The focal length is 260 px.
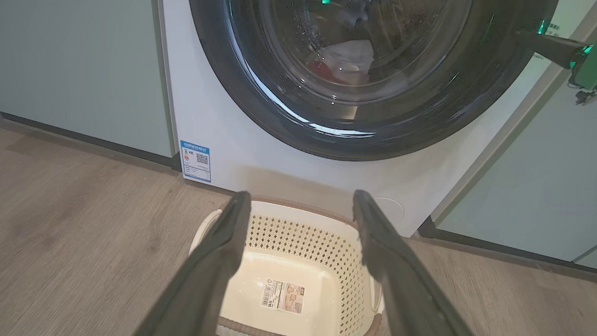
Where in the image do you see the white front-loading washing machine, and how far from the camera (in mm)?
[226, 164], 610 mm

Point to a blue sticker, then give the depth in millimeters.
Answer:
(194,161), 627 millimeters

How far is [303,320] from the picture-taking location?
0.487 metres

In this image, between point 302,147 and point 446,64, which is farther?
point 302,147

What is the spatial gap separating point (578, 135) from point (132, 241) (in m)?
0.883

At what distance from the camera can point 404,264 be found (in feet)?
0.218

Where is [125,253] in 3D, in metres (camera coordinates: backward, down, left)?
(-0.538, 0.174, 0.354)

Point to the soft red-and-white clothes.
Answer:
(345, 57)

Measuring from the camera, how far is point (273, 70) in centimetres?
44.6

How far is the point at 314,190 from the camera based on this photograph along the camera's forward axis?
0.613m

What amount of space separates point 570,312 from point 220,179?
3.202 feet

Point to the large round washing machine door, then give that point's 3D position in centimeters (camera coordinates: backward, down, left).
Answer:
(342,144), at (-46.4, -4.3, -7.8)

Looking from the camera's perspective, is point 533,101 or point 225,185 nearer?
point 533,101

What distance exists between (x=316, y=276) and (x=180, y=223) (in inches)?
13.10

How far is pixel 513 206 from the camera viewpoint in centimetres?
54.4

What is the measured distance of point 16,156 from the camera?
2.236ft

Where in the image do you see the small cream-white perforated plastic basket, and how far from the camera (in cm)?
[301, 239], 55.4 cm

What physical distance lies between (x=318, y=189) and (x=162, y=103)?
0.378m

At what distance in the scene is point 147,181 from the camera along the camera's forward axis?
27.31 inches

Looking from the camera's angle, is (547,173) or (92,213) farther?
(92,213)

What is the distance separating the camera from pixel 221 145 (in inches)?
22.68

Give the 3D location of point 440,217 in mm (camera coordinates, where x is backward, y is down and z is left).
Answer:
(-611, 119, -341)
